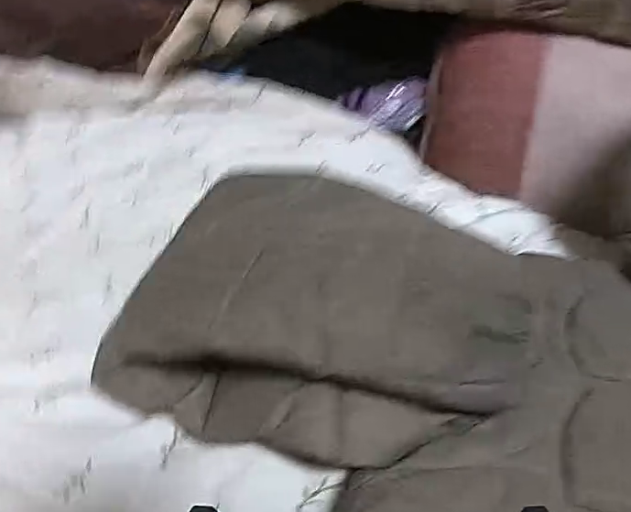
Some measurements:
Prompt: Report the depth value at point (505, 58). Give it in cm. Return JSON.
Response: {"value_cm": 52.9}

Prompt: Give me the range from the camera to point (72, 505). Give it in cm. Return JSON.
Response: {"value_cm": 23.5}

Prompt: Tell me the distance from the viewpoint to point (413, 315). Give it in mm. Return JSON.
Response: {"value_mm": 289}

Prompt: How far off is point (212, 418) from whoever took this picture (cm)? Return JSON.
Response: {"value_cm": 28.0}

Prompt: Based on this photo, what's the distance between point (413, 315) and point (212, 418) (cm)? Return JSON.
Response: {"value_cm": 11.7}

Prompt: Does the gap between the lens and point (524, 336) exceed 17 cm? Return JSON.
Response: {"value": true}

